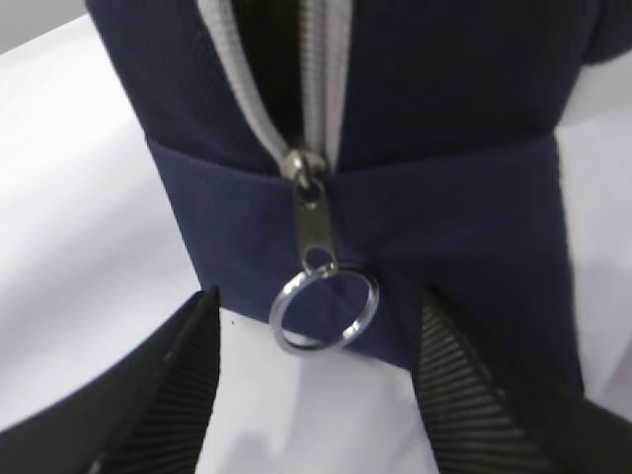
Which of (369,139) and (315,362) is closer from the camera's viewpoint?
(369,139)

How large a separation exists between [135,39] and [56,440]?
68 millimetres

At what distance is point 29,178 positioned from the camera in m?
0.332

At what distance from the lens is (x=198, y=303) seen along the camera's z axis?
106 mm

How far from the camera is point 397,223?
114 mm

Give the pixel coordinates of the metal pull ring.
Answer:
(325, 311)

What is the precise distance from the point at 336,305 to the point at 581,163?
160mm

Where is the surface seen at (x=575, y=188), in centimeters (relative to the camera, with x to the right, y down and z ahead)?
(11.9, -1.4, 22.6)

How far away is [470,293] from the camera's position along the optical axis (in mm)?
120

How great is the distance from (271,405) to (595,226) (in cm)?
15.2

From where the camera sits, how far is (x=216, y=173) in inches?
4.61

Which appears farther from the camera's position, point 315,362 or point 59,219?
point 59,219

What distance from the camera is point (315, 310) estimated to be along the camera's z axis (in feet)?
0.505

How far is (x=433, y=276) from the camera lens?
0.399 ft

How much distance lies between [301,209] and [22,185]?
0.953 feet

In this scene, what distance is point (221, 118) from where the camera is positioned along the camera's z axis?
0.322 feet

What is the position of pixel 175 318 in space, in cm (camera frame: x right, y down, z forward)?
(-3.0, 2.1, 10.1)

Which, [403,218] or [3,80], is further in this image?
[3,80]
